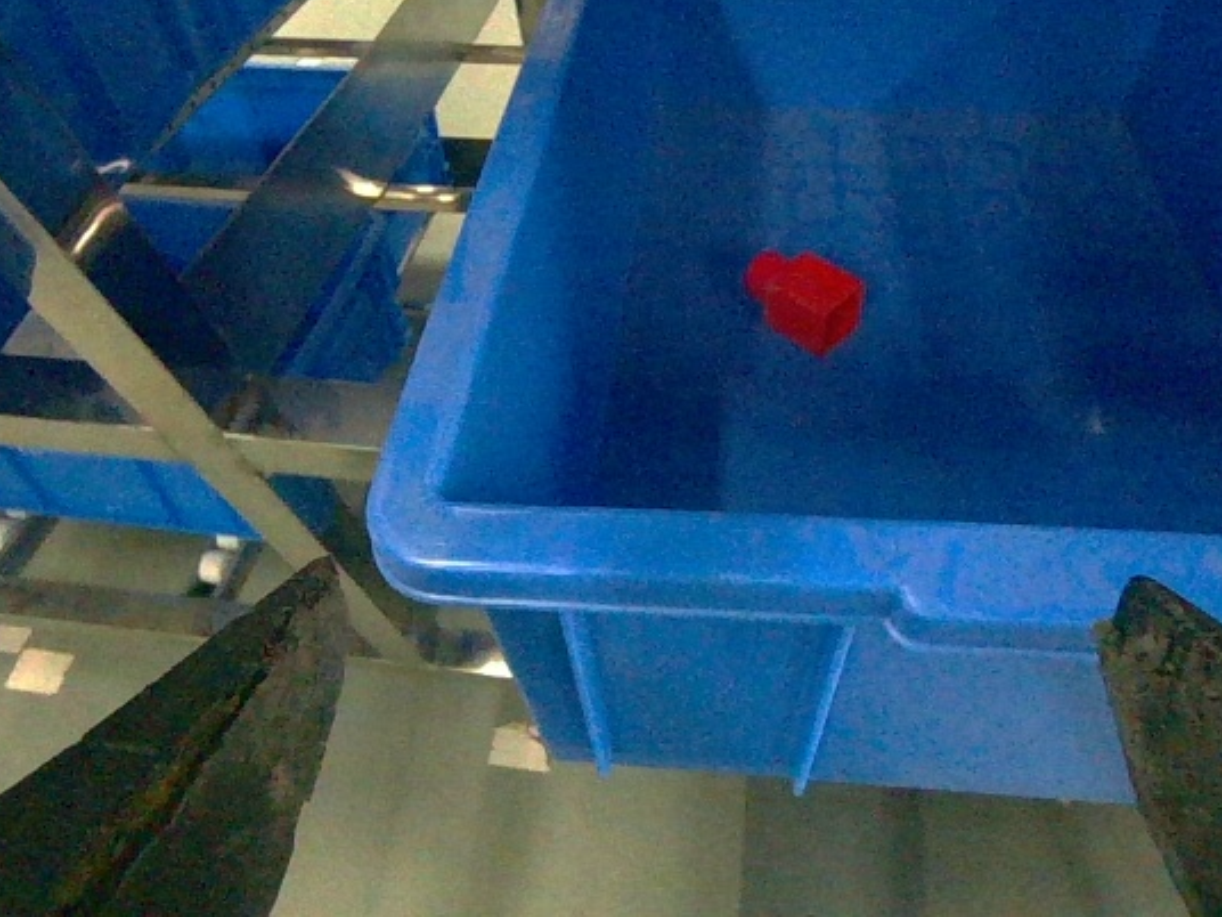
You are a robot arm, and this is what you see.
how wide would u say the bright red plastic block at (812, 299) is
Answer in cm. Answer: Approximately 4.3 cm.
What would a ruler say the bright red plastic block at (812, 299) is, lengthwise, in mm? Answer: About 63 mm.
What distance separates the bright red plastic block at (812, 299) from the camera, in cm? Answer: Somewhere near 44.9 cm.
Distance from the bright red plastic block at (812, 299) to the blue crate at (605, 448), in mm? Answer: Roughly 126 mm in a straight line.
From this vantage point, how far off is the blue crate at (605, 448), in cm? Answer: Maybe 43.1 cm.
